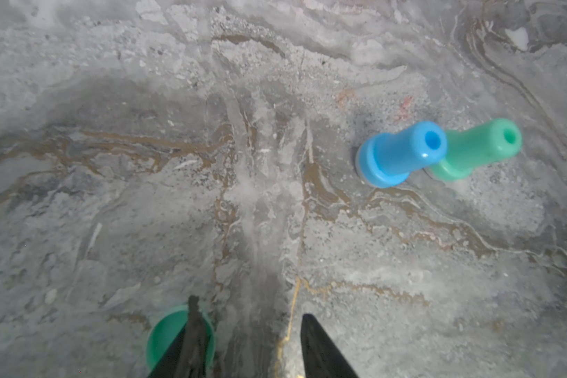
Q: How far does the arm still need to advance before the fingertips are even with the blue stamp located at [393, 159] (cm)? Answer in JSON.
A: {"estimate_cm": 4.0}
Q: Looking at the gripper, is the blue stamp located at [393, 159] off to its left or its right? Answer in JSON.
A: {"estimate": "right"}
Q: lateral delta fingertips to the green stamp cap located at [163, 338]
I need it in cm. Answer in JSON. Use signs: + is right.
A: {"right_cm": -3.6}
